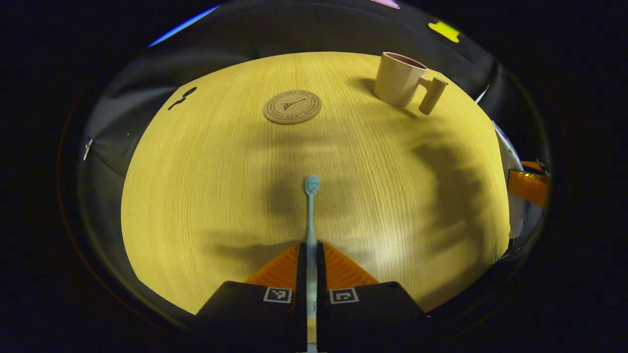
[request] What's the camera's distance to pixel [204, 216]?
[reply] Seen from the camera, pixel [204, 216] lies at a depth of 15.6 centimetres.
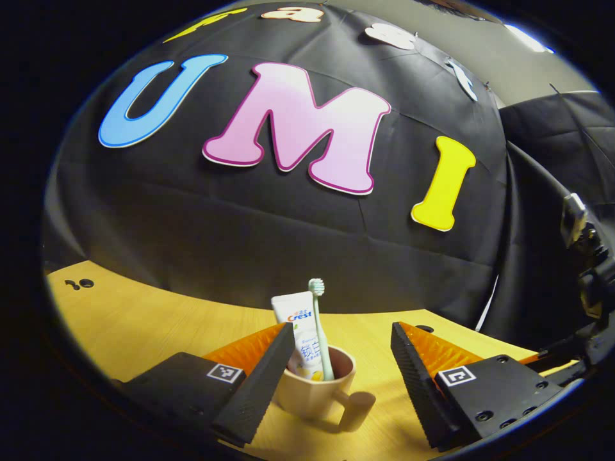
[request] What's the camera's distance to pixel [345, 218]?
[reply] Seen from the camera, pixel [345, 218] lies at a depth of 43.9 centimetres.
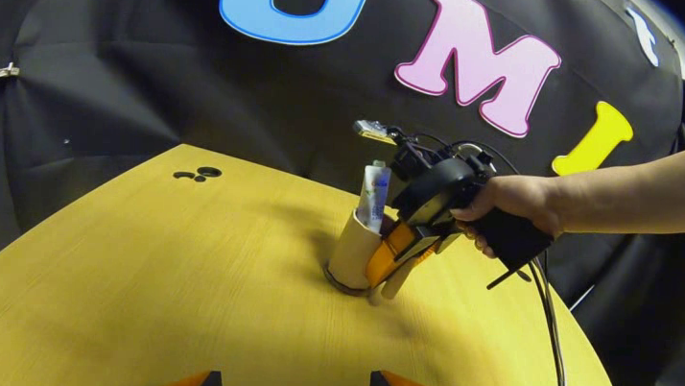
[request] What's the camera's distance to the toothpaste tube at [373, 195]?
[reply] Seen from the camera, the toothpaste tube at [373, 195] lies at a depth of 36.6 centimetres.
